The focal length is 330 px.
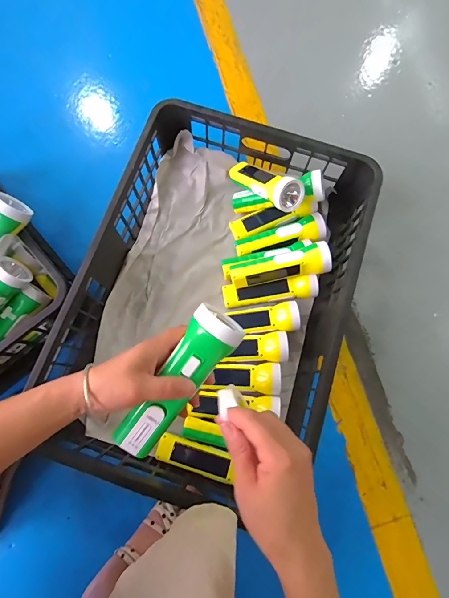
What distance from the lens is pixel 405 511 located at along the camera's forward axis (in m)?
0.545

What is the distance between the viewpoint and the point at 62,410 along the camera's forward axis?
299mm

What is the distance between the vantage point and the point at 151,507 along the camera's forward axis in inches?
20.85

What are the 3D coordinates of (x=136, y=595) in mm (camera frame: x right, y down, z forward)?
(-93, 313, 348)

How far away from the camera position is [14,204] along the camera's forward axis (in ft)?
1.613

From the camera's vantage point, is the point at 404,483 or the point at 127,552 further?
the point at 404,483

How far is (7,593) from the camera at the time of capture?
522mm

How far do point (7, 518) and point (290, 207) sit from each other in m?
0.682

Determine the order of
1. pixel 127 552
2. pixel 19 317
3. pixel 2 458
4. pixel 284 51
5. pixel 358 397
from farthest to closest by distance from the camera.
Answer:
pixel 284 51 → pixel 358 397 → pixel 19 317 → pixel 127 552 → pixel 2 458

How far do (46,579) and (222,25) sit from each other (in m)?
1.164

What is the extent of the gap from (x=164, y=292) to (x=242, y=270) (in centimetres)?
15.2

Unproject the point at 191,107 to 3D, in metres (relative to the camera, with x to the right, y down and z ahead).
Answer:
(-0.058, -0.337, 0.580)

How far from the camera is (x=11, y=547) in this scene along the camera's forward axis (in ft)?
1.725

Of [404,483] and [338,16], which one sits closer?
[404,483]

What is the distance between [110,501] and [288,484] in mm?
421

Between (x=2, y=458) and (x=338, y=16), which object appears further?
(x=338, y=16)

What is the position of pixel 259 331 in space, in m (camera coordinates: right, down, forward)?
(0.060, 0.057, 0.572)

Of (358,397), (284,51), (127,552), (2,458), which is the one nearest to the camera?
(2,458)

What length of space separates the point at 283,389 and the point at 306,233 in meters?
0.287

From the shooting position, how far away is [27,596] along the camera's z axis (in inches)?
20.44

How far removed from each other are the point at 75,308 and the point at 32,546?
0.388 meters

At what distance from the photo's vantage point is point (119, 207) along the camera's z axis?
531 millimetres

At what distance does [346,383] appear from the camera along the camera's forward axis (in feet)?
1.954
